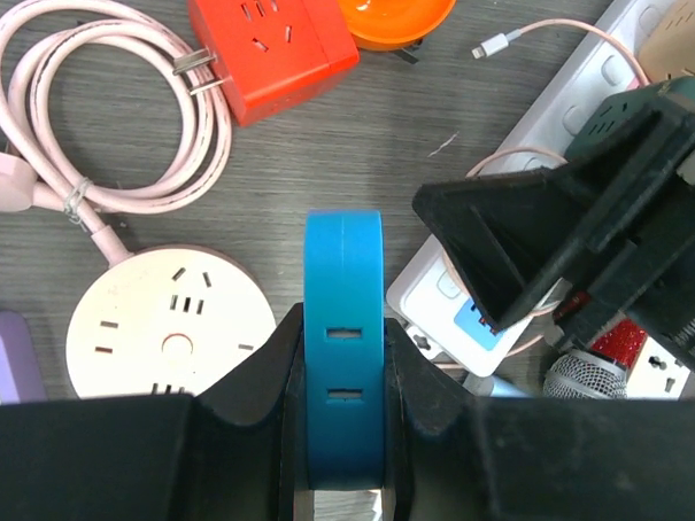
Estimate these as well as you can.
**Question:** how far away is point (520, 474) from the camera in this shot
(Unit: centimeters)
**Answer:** 3.8 cm from the camera.

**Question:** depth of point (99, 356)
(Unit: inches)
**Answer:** 9.5 in, roughly.

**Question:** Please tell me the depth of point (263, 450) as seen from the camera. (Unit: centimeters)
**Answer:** Maybe 6.5 cm.

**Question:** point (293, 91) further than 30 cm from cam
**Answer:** No

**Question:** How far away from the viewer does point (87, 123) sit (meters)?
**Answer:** Somewhere near 0.256 m.

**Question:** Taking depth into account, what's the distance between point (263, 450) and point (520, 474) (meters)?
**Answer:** approx 0.037 m

